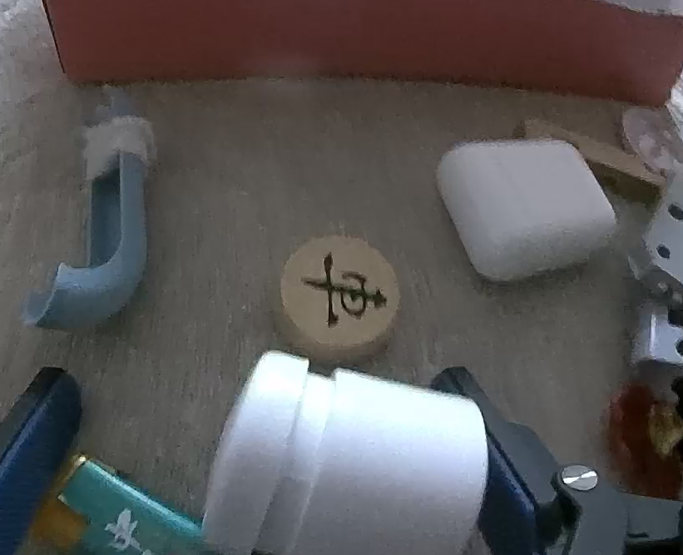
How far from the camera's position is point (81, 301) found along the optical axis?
0.326 ft

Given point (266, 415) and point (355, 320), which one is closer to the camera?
point (266, 415)

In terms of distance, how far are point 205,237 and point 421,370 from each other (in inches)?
2.63

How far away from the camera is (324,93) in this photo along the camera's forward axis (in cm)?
17.0

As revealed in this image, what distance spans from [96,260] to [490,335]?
0.103 meters

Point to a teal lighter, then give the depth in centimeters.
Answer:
[164, 541], 8.5 centimeters

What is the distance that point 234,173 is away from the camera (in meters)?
0.148

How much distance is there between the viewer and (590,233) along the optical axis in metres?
0.139

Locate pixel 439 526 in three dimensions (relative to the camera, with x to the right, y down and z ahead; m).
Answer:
(0.017, 0.040, 0.076)

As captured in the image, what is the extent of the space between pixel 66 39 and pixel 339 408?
144mm

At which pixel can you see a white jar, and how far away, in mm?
(354,475), 76 mm

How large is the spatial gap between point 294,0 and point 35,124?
0.317ft

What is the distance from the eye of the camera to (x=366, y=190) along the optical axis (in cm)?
15.2

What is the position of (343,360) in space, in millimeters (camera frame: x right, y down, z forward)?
(1, 20, 120)

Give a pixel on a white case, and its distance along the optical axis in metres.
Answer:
(525, 209), 0.134 metres

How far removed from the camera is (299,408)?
0.267 ft

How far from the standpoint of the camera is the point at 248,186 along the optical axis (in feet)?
0.479

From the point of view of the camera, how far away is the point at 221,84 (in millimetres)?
166

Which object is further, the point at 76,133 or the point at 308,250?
the point at 76,133

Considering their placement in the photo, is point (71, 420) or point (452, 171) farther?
point (452, 171)

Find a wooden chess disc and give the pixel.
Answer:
[334,299]

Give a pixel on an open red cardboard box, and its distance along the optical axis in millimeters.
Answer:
(371,33), 157 millimeters
